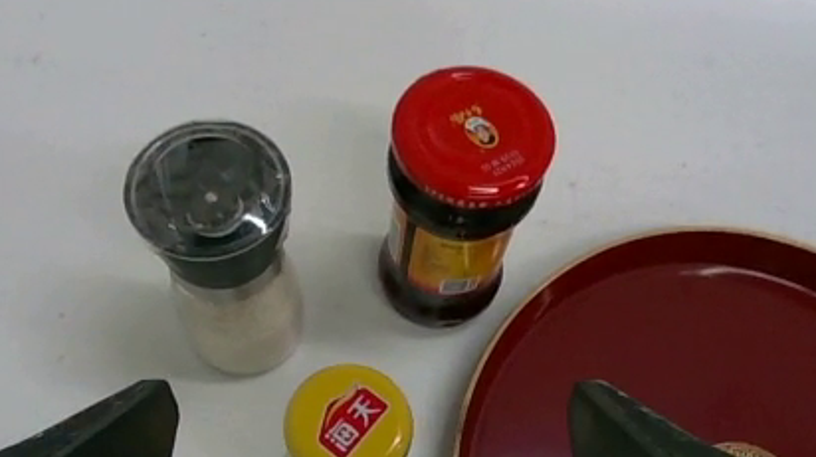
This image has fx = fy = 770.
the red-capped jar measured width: 5.6 centimetres
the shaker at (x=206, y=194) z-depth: 28.8 centimetres
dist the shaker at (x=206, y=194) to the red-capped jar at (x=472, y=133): 10.6 centimetres
